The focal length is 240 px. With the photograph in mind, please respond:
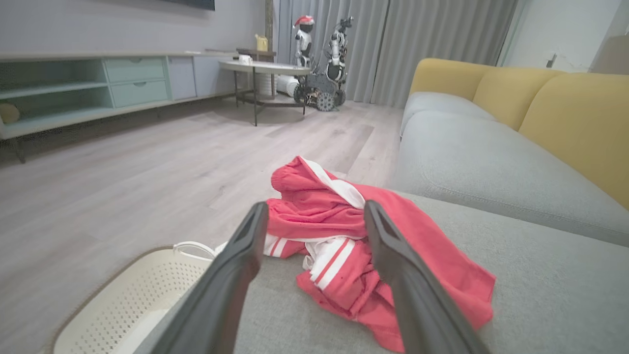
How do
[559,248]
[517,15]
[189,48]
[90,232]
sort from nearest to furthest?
[559,248] < [90,232] < [189,48] < [517,15]

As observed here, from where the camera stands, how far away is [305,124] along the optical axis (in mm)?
2204

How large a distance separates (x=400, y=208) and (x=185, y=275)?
57.0 cm

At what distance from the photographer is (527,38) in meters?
2.17

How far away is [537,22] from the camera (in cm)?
201.4

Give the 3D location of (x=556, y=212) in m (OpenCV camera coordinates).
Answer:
(0.558, 0.055, 0.531)

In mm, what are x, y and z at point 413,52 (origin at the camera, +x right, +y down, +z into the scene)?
(1316, -1798, 3145)

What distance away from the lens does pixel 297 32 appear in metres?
3.24

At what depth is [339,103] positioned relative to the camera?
3.03 metres

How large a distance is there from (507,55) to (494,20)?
1.806 feet

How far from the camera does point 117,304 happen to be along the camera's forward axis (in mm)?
526

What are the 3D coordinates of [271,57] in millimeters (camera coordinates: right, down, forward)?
(-515, -1559, 2838)

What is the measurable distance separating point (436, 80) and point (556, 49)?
3.129 feet

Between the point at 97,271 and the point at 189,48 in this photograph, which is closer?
the point at 97,271

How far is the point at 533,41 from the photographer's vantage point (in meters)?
2.03

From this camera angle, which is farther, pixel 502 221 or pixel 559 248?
pixel 502 221

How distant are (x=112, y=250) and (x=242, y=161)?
0.77 metres

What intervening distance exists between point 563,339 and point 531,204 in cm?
43.9

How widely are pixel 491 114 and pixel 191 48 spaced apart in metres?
2.65

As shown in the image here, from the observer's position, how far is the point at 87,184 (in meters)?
1.04

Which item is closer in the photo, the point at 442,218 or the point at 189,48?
the point at 442,218

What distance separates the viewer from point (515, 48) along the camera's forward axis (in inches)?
93.79

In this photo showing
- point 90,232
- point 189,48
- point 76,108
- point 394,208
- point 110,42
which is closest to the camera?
point 394,208
